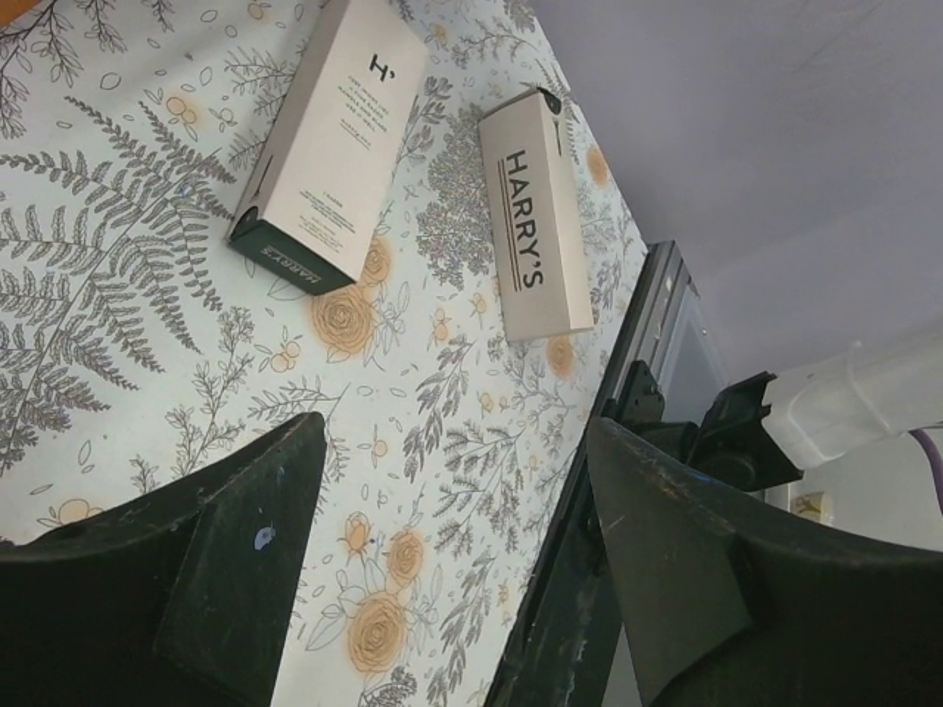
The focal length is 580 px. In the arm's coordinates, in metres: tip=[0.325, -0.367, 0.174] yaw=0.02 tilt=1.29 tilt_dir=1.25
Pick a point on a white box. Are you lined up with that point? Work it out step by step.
White box: pixel (318, 183)
Going straight down, the gripper lands at: (191, 458)
Error right in the image ≈ 0.027 m
Error up in the image ≈ 0.127 m
Image right, in the arm's axes = (cos(yaw), sin(yaw)) = (cos(0.02), sin(0.02)) = (1.000, 0.020)
Image up, in the arm's axes = (-sin(yaw), cos(yaw)) = (-0.020, 1.000)
Move = error right × image right + error up × image up = 0.027 × (1.000, 0.020) + 0.127 × (-0.020, 1.000) = (0.024, 0.128) m
New position = tip + move = (0.325, -0.367) + (0.024, 0.128) = (0.349, -0.239) m
Distance to move = √(0.024² + 0.128²) = 0.130 m
Lined up (within 0.02 m)? 0.130 ≥ 0.02, so no
